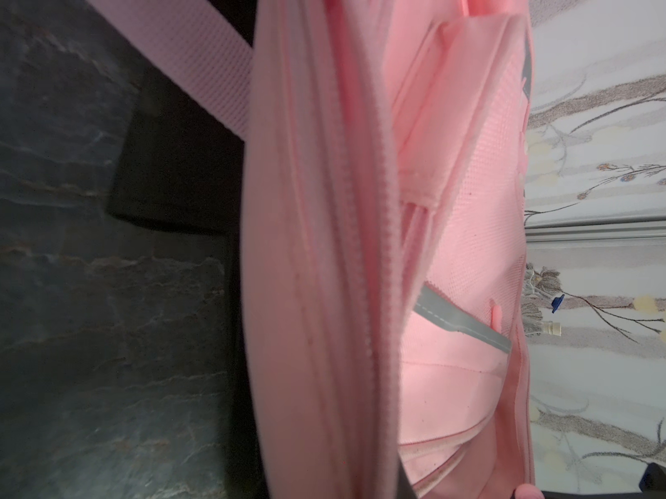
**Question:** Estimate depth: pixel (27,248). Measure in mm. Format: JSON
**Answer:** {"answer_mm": 85}

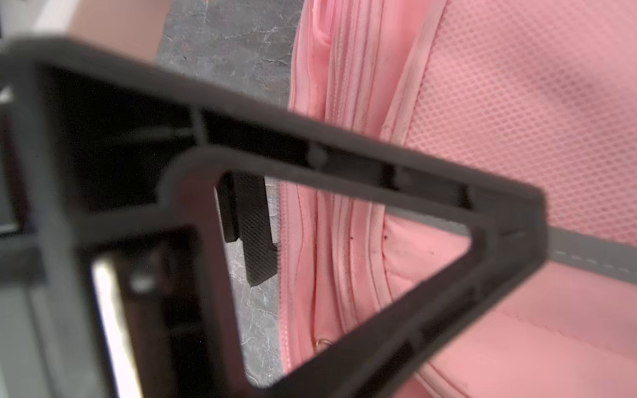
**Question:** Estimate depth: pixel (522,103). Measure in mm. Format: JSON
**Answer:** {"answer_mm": 108}

